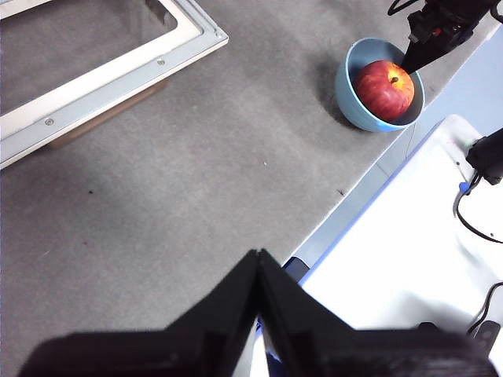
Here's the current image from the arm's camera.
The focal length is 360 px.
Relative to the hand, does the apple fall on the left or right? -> right
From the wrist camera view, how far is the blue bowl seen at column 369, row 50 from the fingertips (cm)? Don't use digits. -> forty-two centimetres
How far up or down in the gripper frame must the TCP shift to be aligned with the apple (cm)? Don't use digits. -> up four centimetres
